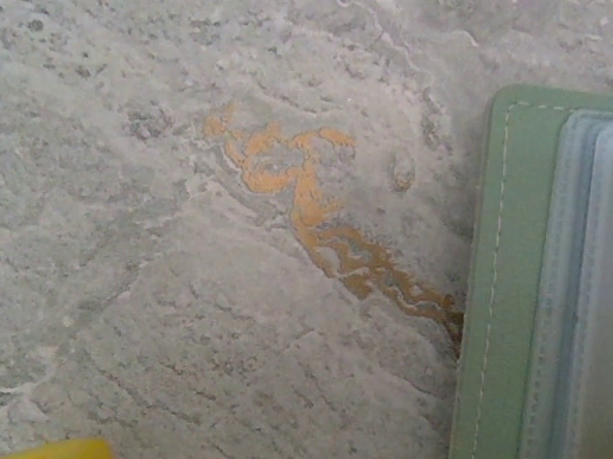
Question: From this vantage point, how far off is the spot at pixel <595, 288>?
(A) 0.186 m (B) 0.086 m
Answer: B

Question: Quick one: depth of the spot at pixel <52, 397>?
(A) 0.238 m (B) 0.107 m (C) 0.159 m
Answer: B

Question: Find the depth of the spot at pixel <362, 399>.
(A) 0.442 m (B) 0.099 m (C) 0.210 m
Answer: B

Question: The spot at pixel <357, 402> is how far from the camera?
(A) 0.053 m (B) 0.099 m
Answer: B

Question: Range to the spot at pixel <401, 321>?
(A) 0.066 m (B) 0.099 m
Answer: B

